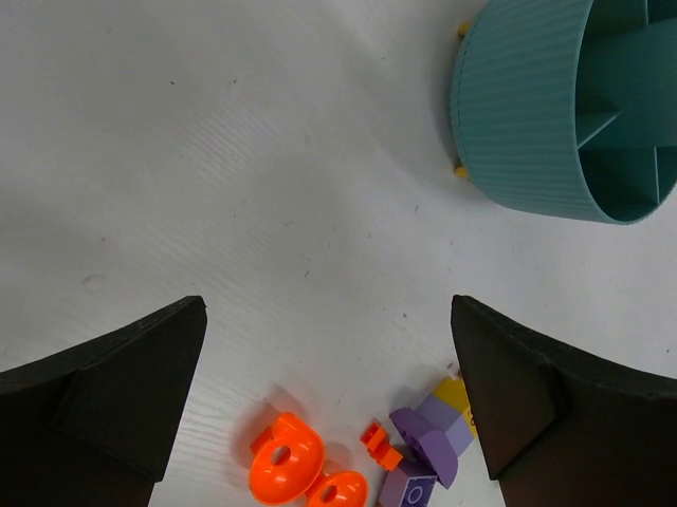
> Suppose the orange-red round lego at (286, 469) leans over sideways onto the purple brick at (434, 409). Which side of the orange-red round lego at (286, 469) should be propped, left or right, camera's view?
right
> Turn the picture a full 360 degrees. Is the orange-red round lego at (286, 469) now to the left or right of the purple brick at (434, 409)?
left
